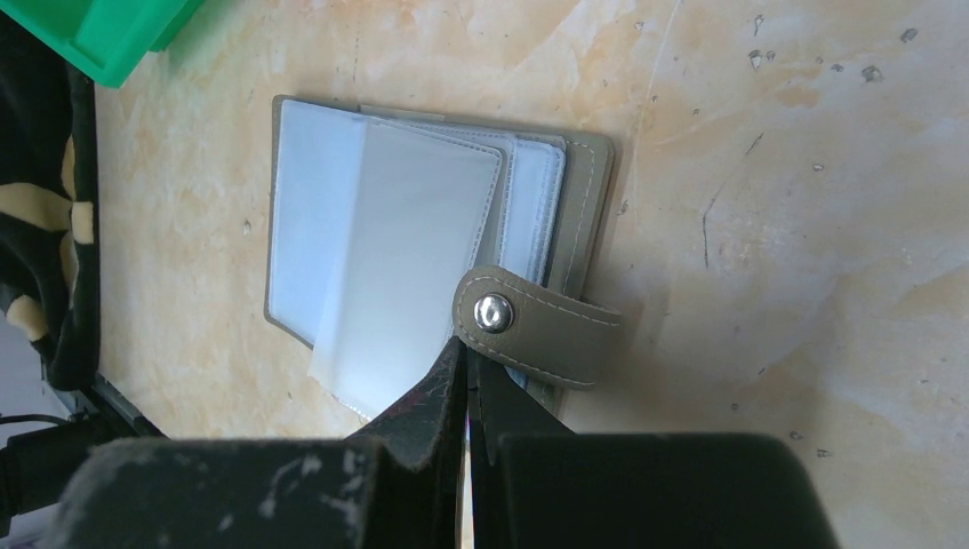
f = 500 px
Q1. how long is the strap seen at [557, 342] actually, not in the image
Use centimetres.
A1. Estimated 4 cm.

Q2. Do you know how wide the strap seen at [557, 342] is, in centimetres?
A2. The strap seen at [557, 342]: about 2 cm.

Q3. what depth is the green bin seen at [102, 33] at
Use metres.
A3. Approximately 0.26 m.

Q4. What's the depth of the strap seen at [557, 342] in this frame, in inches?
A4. Depth: 5 in.

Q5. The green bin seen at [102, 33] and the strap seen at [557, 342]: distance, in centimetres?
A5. roughly 30 cm

